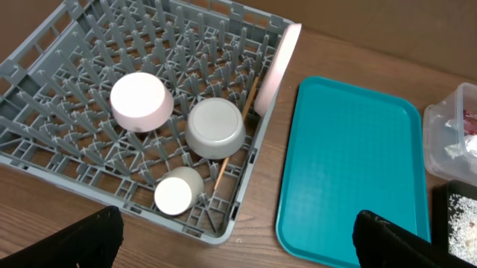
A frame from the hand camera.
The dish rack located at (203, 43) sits 60.1 centimetres from the camera.
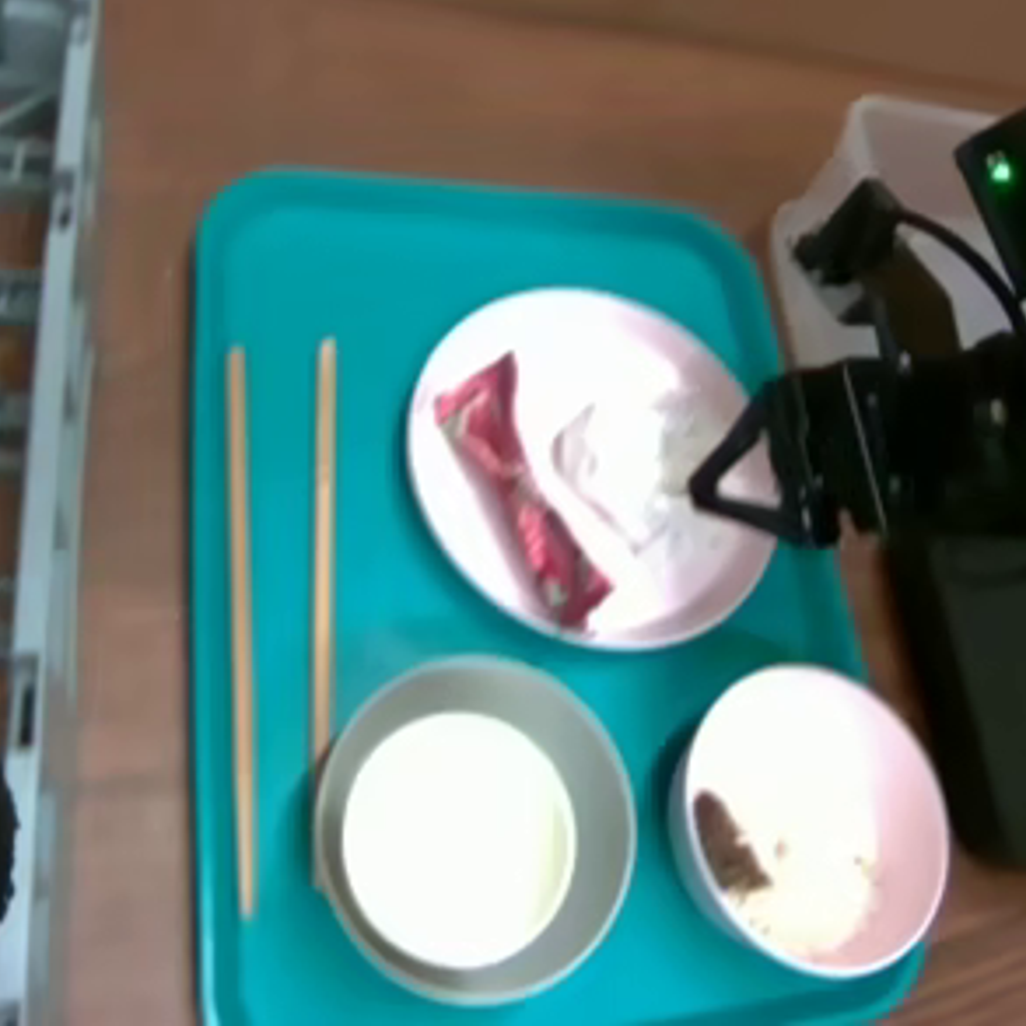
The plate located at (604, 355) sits 58.5 centimetres from the camera.
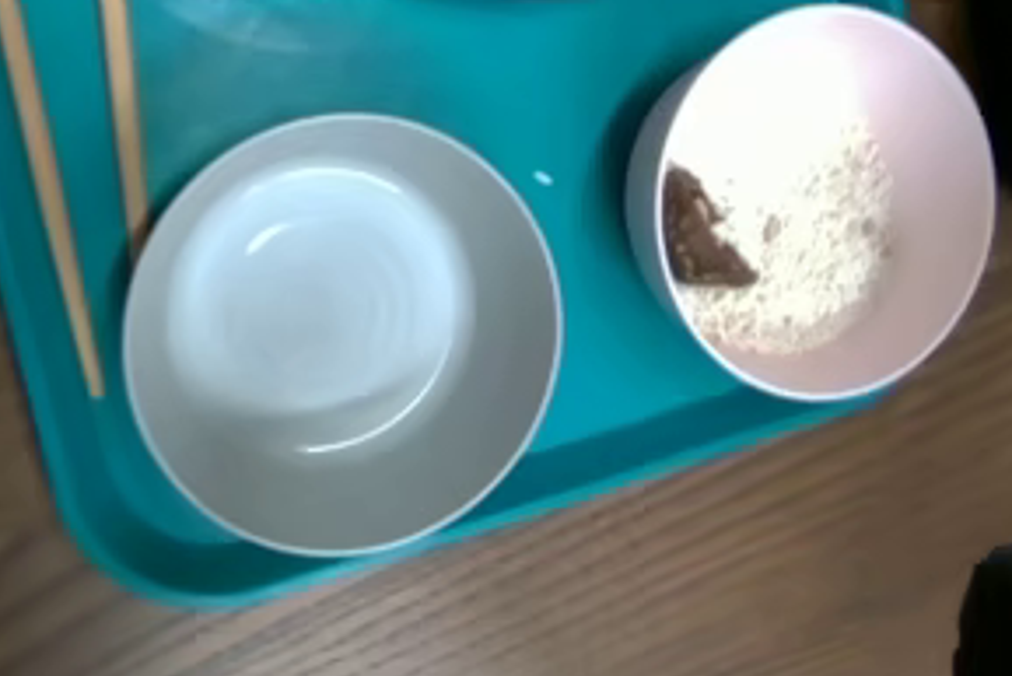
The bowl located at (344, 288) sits 34.9 centimetres from the camera.
